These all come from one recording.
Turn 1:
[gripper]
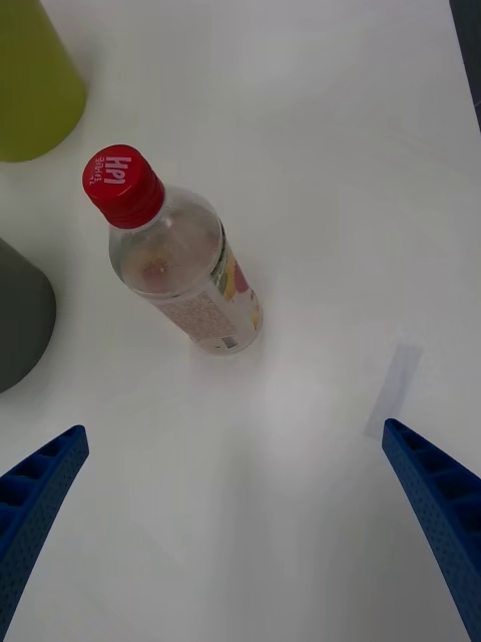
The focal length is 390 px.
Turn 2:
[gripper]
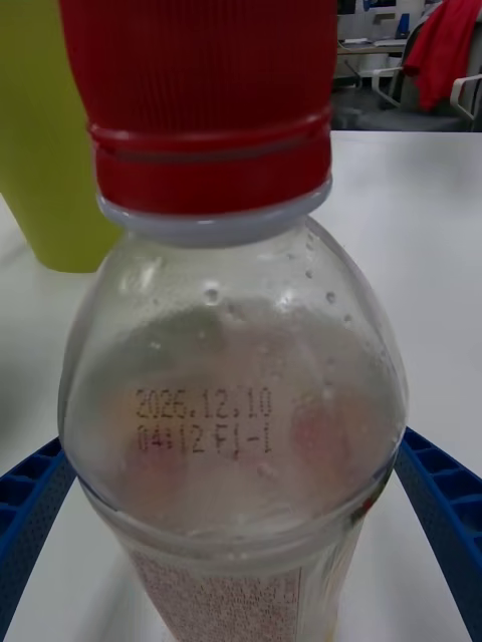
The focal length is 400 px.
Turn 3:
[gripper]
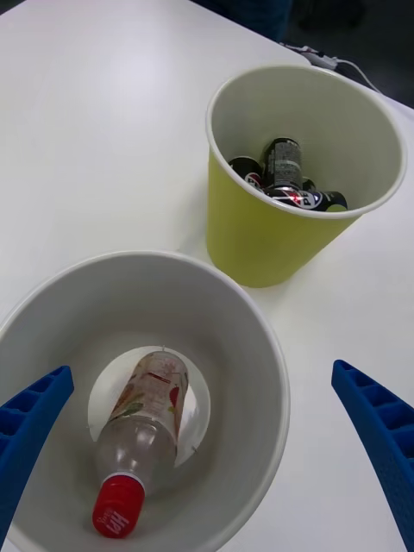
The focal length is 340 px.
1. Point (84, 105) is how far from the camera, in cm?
62.4 centimeters.
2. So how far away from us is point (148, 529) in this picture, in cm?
23.6 centimeters.
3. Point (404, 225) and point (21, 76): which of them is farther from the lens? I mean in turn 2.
Point (404, 225).
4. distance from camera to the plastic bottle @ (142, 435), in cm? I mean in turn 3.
25.4 centimeters.
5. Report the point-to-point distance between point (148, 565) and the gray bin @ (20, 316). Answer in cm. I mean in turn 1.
24.2 centimeters.
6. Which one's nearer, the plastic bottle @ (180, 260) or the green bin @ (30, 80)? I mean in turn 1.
The plastic bottle.
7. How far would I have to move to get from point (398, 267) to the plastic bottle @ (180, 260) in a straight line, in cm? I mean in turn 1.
21.7 centimeters.
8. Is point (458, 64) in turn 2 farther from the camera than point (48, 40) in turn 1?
Yes.
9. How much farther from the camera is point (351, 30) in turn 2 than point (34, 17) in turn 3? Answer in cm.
302.7 centimeters.
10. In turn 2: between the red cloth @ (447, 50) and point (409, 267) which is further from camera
The red cloth @ (447, 50).
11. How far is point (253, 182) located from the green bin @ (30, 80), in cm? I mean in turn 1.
25.9 centimeters.
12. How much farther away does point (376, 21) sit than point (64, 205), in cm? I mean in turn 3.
153.9 centimeters.
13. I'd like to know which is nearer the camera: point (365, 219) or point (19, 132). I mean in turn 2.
Point (19, 132).
